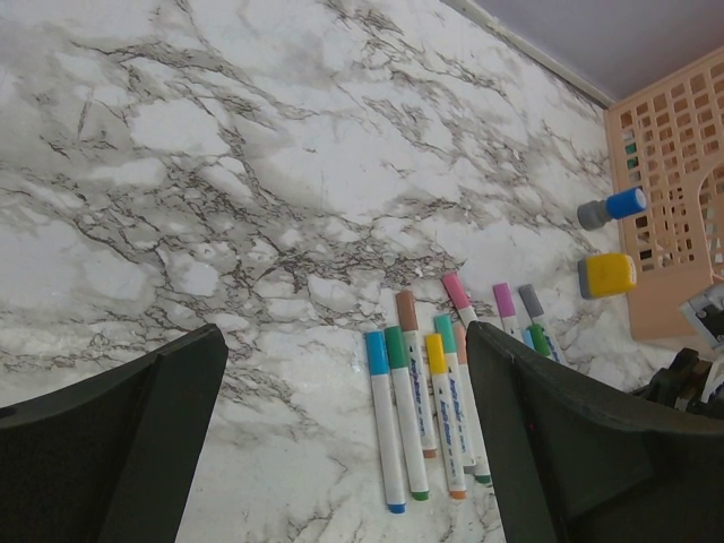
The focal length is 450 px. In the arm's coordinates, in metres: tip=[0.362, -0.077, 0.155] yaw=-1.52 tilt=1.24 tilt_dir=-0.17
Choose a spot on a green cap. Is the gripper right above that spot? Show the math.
Green cap: pixel (393, 334)
Where the gripper would land: (225, 368)
Error right in the image: about 0.118 m
Error up in the image: about 0.030 m
Image right, in the arm's axes = (cos(yaw), sin(yaw)) = (cos(-1.52), sin(-1.52)) = (0.051, -0.999)
Image up, in the arm's axes = (-sin(yaw), cos(yaw)) = (0.999, 0.051)
Move = error right * image right + error up * image up = 0.118 * (0.051, -0.999) + 0.030 * (0.999, 0.051) = (0.036, -0.116) m
Goal = tip + move = (0.362, -0.077) + (0.036, -0.116) = (0.398, -0.193) m
Distance to move = sqrt(0.036^2 + (-0.116)^2) = 0.121 m
Lined up (within 0.02 m)? 0.121 >= 0.02, so no
